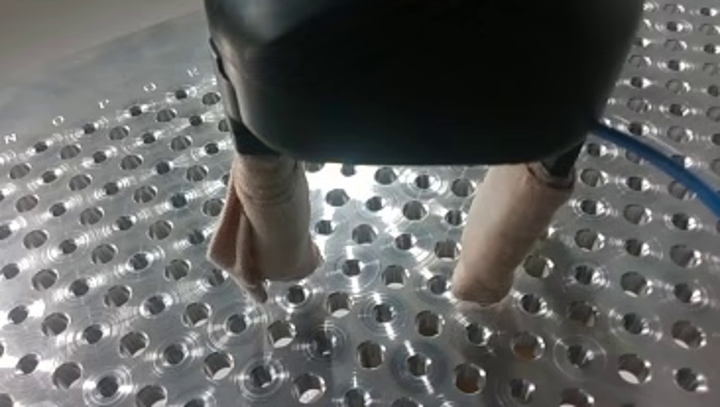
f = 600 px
measured depth of point 697,327	17.0 centimetres
point 124,250/point 536,388 closer to camera	Point 536,388
depth at point 349,227	20.4 centimetres
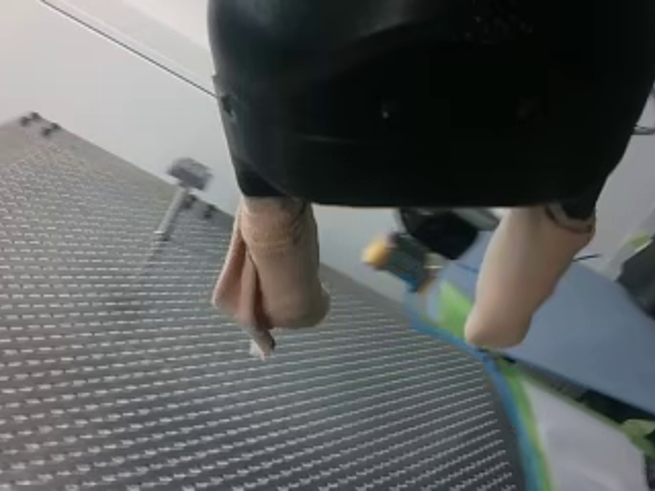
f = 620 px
measured depth of point 97,371	56.4 centimetres
point 410,224/point 215,377 closer to camera	Point 410,224
depth at point 387,463	65.5 centimetres
